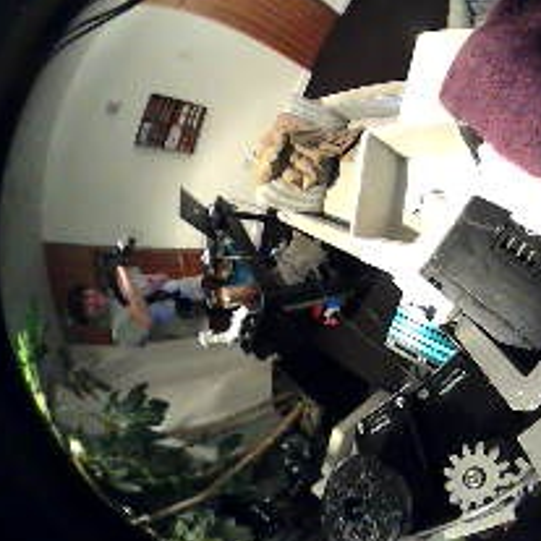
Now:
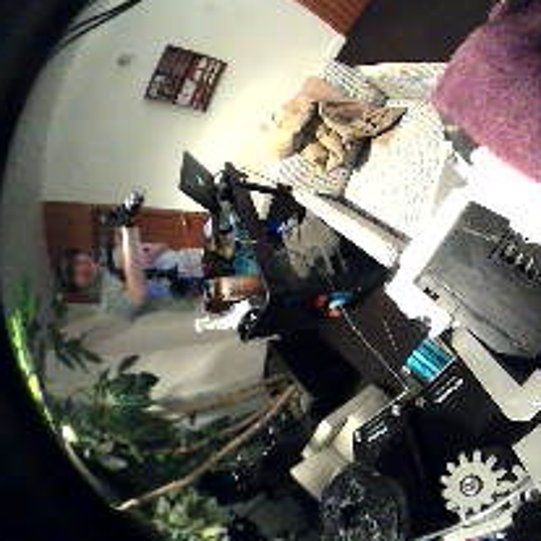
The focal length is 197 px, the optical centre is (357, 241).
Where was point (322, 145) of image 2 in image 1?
[297, 168]
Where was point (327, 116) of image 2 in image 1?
[298, 143]
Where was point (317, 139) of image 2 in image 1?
[292, 164]
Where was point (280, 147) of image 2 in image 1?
[262, 175]
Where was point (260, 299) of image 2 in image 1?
[256, 304]
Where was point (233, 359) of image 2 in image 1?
[242, 387]
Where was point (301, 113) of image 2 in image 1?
[276, 144]
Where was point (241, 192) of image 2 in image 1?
[233, 220]
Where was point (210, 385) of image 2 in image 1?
[220, 412]
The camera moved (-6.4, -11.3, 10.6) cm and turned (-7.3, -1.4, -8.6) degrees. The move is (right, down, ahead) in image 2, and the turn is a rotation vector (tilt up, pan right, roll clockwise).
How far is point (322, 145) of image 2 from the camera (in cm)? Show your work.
Same point in image 1: (297, 168)
Lens distortion: too large to triangulate
Depth ≈ 80.4 cm
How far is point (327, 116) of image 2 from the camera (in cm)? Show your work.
Same point in image 1: (298, 143)
Lens distortion: too large to triangulate
Depth ≈ 72.3 cm
